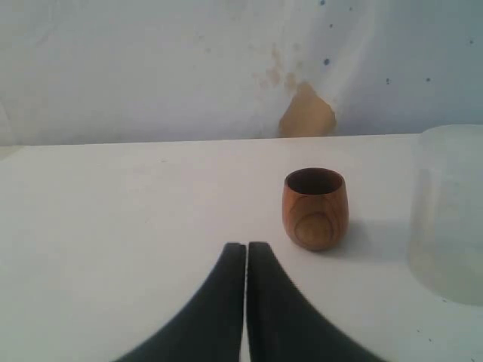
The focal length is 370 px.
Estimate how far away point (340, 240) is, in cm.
43.5
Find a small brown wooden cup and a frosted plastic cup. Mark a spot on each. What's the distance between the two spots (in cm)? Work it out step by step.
Small brown wooden cup: at (315, 207), depth: about 38.8 cm
Frosted plastic cup: at (445, 250), depth: about 40.2 cm
Difference in the image plane: about 14.9 cm
Depth difference = 40.2 - 38.8 = 1.4 cm
Straight-line distance = sqrt(difference in the image plane^2 + depth difference^2) = sqrt(14.9^2 + 1.4^2) = 15.0 cm
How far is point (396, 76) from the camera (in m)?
0.696
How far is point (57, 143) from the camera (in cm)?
86.7
